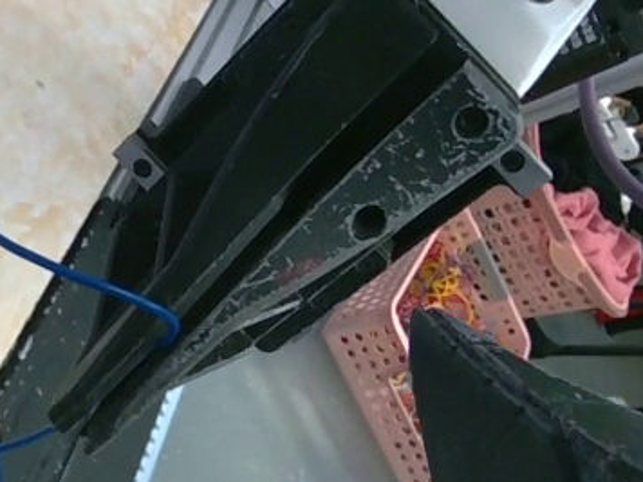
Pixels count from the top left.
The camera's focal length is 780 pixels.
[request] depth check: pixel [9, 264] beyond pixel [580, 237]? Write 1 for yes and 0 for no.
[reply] 0
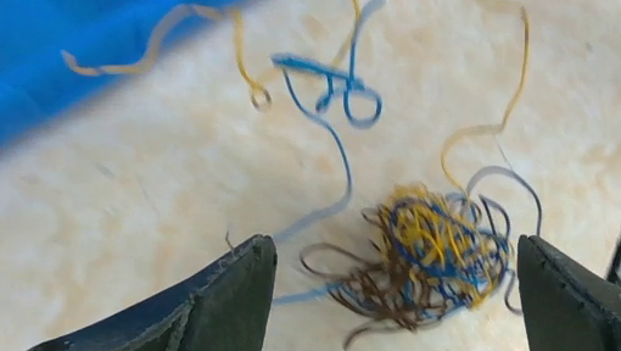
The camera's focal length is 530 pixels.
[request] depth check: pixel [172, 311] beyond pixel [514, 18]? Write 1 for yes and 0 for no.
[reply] 0
